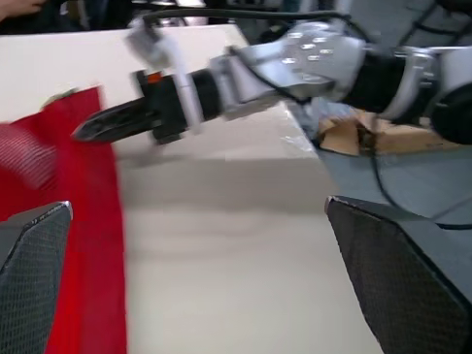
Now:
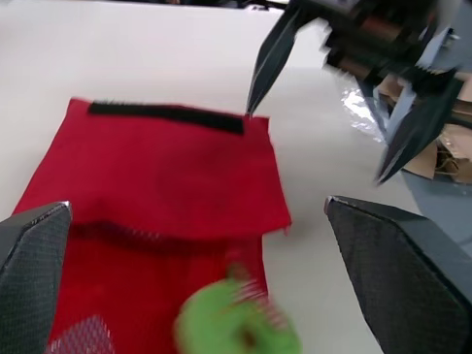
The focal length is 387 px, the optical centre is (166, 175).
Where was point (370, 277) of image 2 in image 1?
on the gripper
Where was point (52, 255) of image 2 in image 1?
on the gripper
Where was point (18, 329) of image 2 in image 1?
on the gripper
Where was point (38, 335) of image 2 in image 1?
on the gripper
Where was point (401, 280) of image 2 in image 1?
on the gripper
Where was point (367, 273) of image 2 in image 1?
on the gripper
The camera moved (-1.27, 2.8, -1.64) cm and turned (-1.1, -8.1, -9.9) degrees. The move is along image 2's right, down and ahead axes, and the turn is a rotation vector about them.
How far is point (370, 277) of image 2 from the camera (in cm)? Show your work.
Same point in image 1: it moves with the camera, so can't triangulate
Depth by eye ≈ 8.3 cm
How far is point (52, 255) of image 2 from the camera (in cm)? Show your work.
Same point in image 1: it moves with the camera, so can't triangulate
Depth by eye ≈ 8.6 cm
